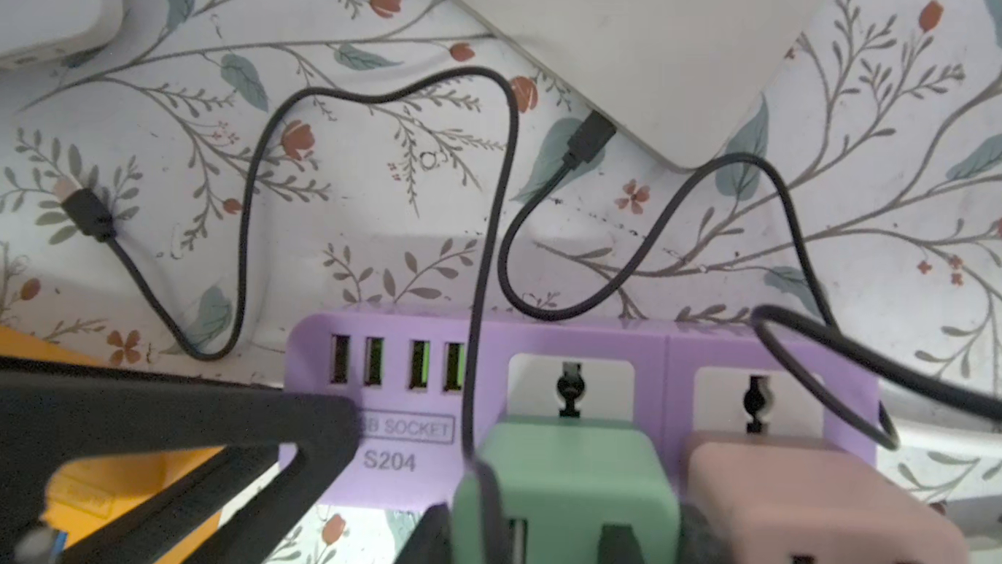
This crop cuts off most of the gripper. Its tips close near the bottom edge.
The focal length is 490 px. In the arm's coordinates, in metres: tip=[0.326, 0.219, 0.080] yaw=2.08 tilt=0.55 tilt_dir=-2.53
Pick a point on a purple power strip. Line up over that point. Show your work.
Purple power strip: pixel (405, 469)
Spot straight below the gripper: (565, 538)
Gap right in the image ≈ -0.044 m
Gap up in the image ≈ 0.001 m
Image right, in the arm's axes = (cos(yaw), sin(yaw)) = (cos(2.08), sin(2.08)) = (-0.487, 0.873)
Image up, in the arm's axes = (-sin(yaw), cos(yaw)) = (-0.873, -0.487)
Move = gap right * image right + gap up * image up = -0.044 * (-0.487, 0.873) + 0.001 * (-0.873, -0.487) = (0.021, -0.039) m
Target = tip + move = (0.326, 0.219) + (0.021, -0.039) = (0.347, 0.180) m
Distance to move = sqrt(0.021^2 + (-0.039)^2) = 0.044 m
Lined up to begin with (within 0.02 m)? 0.044 >= 0.02, so no
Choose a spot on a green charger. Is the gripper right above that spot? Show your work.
Green charger: pixel (571, 490)
Spot straight below the gripper: (565, 538)
Gap right in the image ≈ 0.002 m
Gap up in the image ≈ 0.010 m
Image right, in the arm's axes = (cos(yaw), sin(yaw)) = (cos(2.08), sin(2.08)) = (-0.487, 0.873)
Image up, in the arm's axes = (-sin(yaw), cos(yaw)) = (-0.873, -0.487)
Move = gap right * image right + gap up * image up = 0.002 * (-0.487, 0.873) + 0.010 * (-0.873, -0.487) = (-0.010, -0.003) m
Target = tip + move = (0.326, 0.219) + (-0.010, -0.003) = (0.316, 0.216) m
Distance to move = sqrt((-0.010)^2 + (-0.003)^2) = 0.010 m
Lined up (within 0.02 m)? 0.010 < 0.02, so yes
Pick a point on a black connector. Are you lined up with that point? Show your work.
Black connector: pixel (84, 207)
Spot straight below the gripper: (565, 538)
Gap right in the image ≈ -0.166 m
Gap up in the image ≈ 0.072 m
Image right, in the arm's axes = (cos(yaw), sin(yaw)) = (cos(2.08), sin(2.08)) = (-0.487, 0.873)
Image up, in the arm's axes = (-sin(yaw), cos(yaw)) = (-0.873, -0.487)
Move = gap right * image right + gap up * image up = -0.166 * (-0.487, 0.873) + 0.072 * (-0.873, -0.487) = (0.018, -0.180) m
Target = tip + move = (0.326, 0.219) + (0.018, -0.180) = (0.344, 0.039) m
Distance to move = sqrt(0.018^2 + (-0.180)^2) = 0.181 m
Lined up (within 0.02 m)? 0.181 >= 0.02, so no
